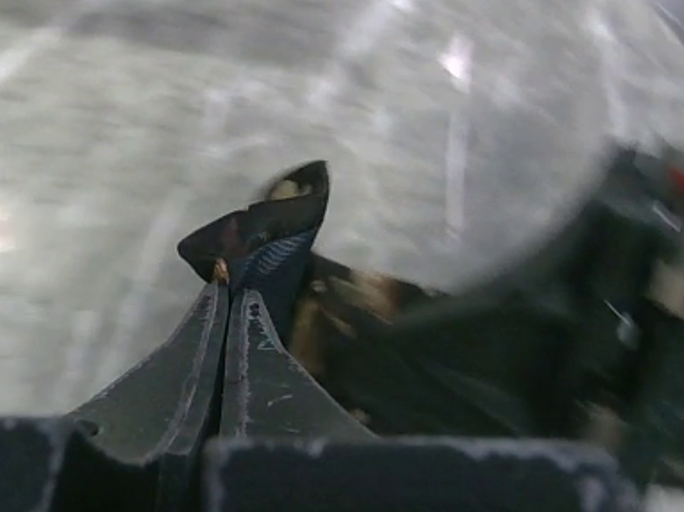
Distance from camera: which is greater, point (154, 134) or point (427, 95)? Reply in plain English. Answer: Farther: point (427, 95)
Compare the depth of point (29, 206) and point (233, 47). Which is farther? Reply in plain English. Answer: Point (233, 47).
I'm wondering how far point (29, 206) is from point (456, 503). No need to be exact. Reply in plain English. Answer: approx 227 mm
